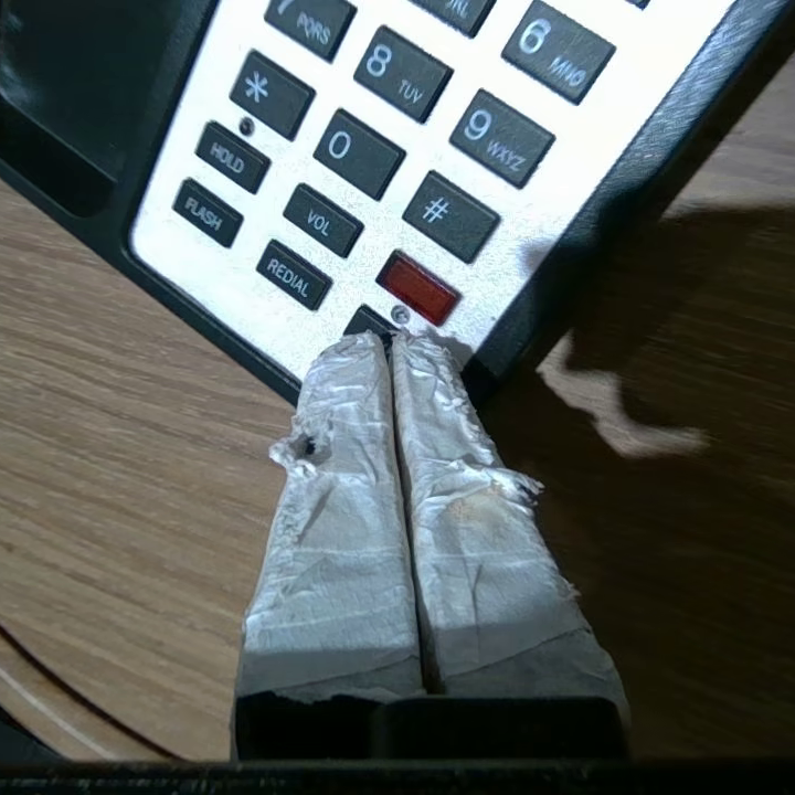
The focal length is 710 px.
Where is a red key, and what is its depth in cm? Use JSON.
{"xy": [420, 286], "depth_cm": 12.1}
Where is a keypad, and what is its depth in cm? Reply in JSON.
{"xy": [388, 123], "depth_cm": 11.4}
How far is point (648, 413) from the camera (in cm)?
14.6
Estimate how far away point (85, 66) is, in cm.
14.6
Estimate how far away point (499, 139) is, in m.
0.108
